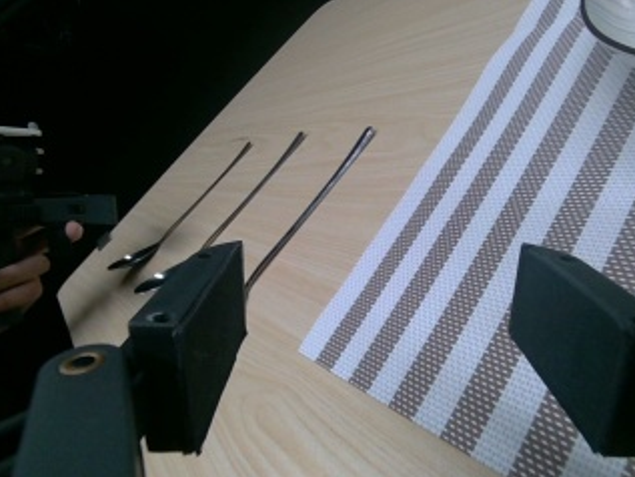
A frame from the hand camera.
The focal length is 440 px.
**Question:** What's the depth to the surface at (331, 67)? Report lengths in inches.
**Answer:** 18.0

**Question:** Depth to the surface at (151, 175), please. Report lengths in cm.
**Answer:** 119.5

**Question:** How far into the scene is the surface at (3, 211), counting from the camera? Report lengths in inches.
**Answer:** 14.0

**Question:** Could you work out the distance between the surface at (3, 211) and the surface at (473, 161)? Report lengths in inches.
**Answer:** 14.1

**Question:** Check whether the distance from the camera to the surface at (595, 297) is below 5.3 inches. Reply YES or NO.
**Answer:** YES

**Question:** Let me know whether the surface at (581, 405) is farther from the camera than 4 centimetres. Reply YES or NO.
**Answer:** YES

